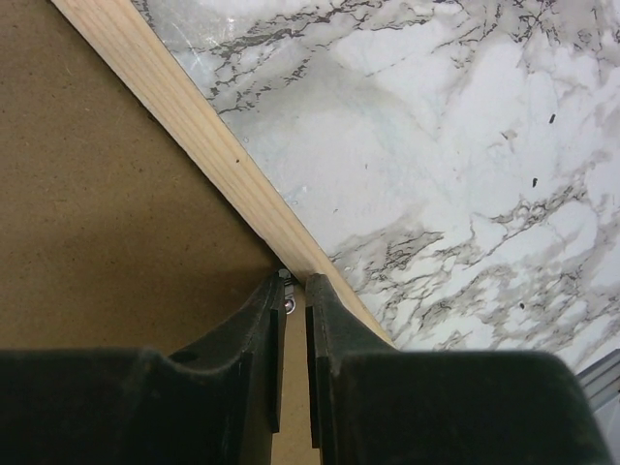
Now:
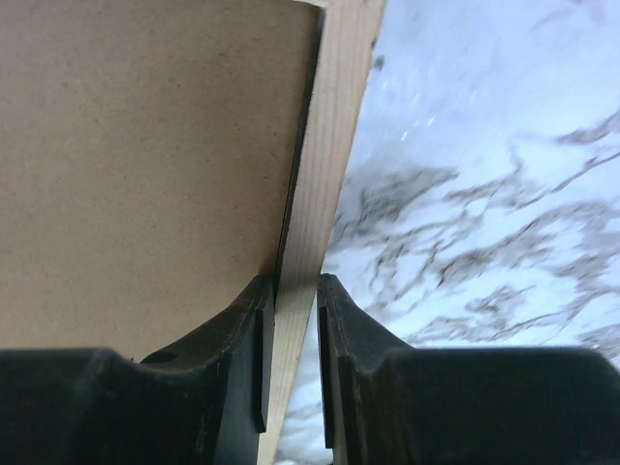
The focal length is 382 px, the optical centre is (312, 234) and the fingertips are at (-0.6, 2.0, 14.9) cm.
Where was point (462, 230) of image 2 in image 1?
[439, 281]
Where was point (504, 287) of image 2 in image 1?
[455, 332]
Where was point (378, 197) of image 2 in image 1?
[397, 249]
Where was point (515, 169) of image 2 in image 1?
[471, 237]
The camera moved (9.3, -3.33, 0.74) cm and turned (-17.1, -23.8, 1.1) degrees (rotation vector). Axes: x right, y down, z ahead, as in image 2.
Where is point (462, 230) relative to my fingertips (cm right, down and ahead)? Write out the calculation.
Match in image 1: (439, 281)
Lens distortion: small
Corrected for the turn = (439, 281) rotated by (17.1, 23.8, -1.1) degrees = (662, 156)
Disparity in x = 662 - 462 = 200 px
Pixels from centre = 662 - 312 = 350 px
Depth = (focal length * move right - pixels from centre * move ahead) / disparity = (382 * 9.3 - 350 * 0.74) / 200 = (3552.6 - 259) / 200 = 3293.6 / 200 = 16.5 cm
Right of the camera = (x - centre x) * depth / focal length = (462 - 312) * 16.5 / 382 = 6.5 cm
Down from the camera = (y - centre y) * depth / focal length = (230 - 234) * 16.5 / 382 = -0.2 cm
Offset = (right, down, depth) - fingertips = (6.5, -0.2, 16.5) - (-0.6, 2.0, 14.9) = (7.1, -2.2, 1.6) cm
Between the fingers? no
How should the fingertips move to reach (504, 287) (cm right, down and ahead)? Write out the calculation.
Match in image 1: (455, 332)
Lens distortion: small
Corrected for the turn = (455, 332) rotated by (17.1, 23.8, -1.1) degrees = (676, 220)
Disparity in x = 676 - 504 = 172 px
Pixels from centre = 676 - 312 = 364 px
Depth = (focal length * move right - pixels from centre * move ahead) / disparity = (382 * 9.3 - 364 * 0.74) / 172 = (3552.6 - 269.36) / 172 = 3283.24 / 172 = 19.1 cm
Right of the camera = (x - centre x) * depth / focal length = (504 - 312) * 19.1 / 382 = 9.6 cm
Down from the camera = (y - centre y) * depth / focal length = (287 - 234) * 19.1 / 382 = 2.7 cm
Offset = (right, down, depth) - fingertips = (9.6, 2.7, 19.1) - (-0.6, 2.0, 14.9) = (10.2, 0.7, 4.2) cm
Between the fingers? no
